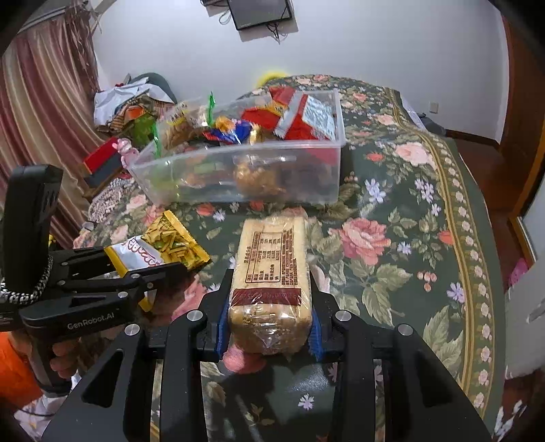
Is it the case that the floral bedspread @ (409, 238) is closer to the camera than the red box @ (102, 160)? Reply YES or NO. YES
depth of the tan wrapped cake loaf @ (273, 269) The depth is 0.103m.
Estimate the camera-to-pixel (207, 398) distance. About 0.101m.
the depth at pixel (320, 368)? Somewhere near 0.108m.
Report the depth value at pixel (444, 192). 0.164m.
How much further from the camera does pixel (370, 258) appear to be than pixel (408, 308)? About 0.036m further away.
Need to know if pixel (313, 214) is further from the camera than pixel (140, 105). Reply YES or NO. NO
